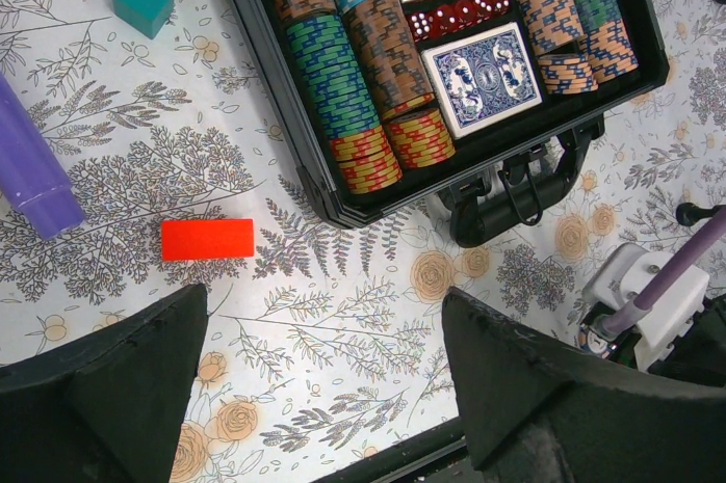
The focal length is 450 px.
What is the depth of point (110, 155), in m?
0.27
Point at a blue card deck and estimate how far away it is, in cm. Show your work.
Location: (480, 70)
Edge pixels: (468, 37), (497, 120)
Size in the image = √((497 − 468)² + (120 − 37)²) = 88 px
Real size ≈ 6.4 cm
Distance from the camera = focal length × real size ÷ size in the image = 450 × 6.4 ÷ 88 = 32.7 cm
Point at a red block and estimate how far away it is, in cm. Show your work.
Location: (195, 239)
Edge pixels: (161, 241), (253, 239)
Size in the image = √((253 − 161)² + (241 − 239)²) = 92 px
Real size ≈ 5.4 cm
Distance from the camera = focal length × real size ÷ size in the image = 450 × 5.4 ÷ 92 = 26.4 cm
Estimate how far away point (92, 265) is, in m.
0.26
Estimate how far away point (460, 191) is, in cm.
31.0
